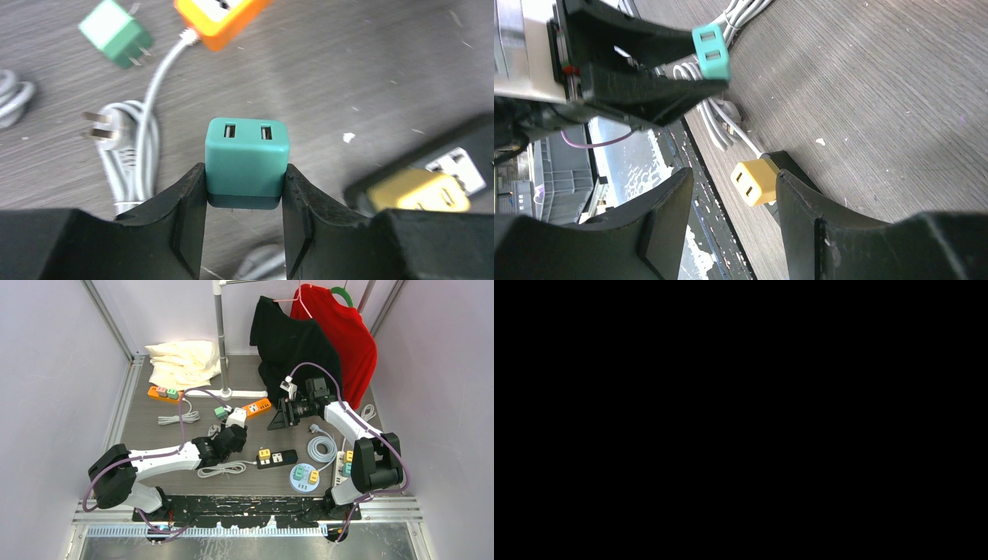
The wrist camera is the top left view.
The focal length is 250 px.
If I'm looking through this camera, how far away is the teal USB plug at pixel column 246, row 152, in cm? 11.6 cm.
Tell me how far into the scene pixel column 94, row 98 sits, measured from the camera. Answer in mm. 241 mm.
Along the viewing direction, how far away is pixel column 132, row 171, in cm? 21.4 cm.
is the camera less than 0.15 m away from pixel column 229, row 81 No.
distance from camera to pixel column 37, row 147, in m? 0.239 m.
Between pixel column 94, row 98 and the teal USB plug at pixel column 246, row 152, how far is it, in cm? 19.9 cm.
